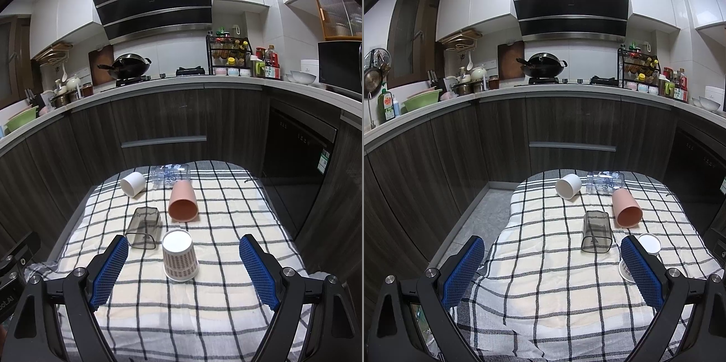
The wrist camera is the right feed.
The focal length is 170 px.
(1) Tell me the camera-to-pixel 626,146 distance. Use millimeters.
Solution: 1039 mm
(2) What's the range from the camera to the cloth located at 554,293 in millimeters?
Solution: 280 mm
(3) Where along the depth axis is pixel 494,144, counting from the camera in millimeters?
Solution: 1232 mm
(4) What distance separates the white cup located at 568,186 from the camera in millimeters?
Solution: 509 mm
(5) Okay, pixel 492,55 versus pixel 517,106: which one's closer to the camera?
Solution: Pixel 517,106
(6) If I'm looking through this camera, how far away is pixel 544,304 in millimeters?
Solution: 259 mm
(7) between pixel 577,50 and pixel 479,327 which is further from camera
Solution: Pixel 577,50
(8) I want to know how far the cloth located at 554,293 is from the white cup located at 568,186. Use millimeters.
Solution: 309 mm
